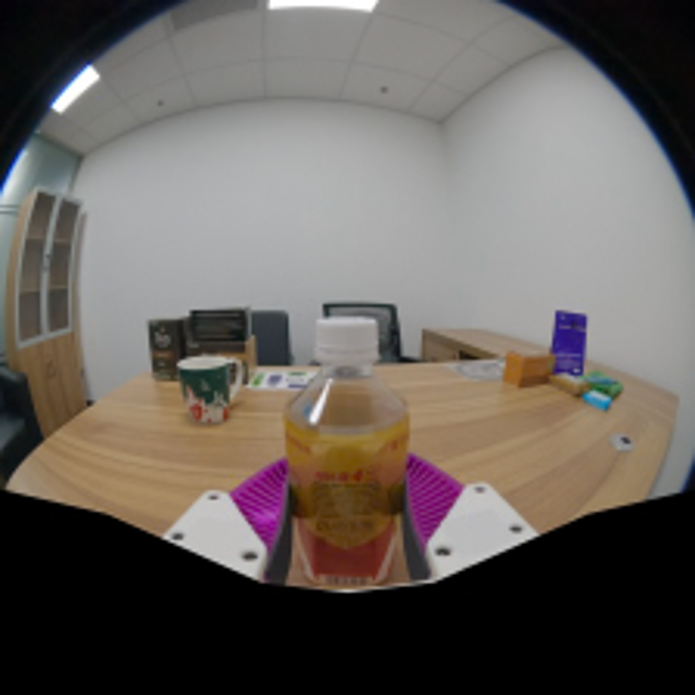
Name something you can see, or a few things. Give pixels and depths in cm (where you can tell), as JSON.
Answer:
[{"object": "wooden table", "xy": [497, 435], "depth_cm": 35.5}, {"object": "clear plastic bottle", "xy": [345, 473]}, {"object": "patterned mug", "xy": [209, 386], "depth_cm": 35.9}, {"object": "small orange box", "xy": [532, 370], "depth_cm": 56.3}, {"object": "purple sign", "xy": [569, 339], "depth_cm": 59.1}, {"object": "shelf", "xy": [44, 280]}]

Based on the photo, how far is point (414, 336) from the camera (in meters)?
1.99

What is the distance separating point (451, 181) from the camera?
182.1 cm

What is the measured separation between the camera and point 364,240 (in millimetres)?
1777

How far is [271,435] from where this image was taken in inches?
14.24

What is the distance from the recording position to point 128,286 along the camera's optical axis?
141.6 centimetres

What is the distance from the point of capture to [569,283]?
96.8 cm

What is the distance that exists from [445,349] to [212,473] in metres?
1.32

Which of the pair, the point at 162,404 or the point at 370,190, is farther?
the point at 370,190

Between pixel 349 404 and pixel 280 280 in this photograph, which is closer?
pixel 349 404

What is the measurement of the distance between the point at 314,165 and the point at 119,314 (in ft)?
5.87

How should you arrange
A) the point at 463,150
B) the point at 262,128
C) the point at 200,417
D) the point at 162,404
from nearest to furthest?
the point at 200,417 → the point at 162,404 → the point at 262,128 → the point at 463,150

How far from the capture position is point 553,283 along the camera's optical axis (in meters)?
1.07

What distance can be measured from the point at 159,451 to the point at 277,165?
1.89m

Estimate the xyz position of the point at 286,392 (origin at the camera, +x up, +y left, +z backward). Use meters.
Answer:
(-0.094, 0.126, -0.536)

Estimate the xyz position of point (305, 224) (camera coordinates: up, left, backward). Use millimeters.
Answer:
(806, 291, -1667)

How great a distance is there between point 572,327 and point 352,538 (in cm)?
82.1

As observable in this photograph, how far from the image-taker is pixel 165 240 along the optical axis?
4.714 feet
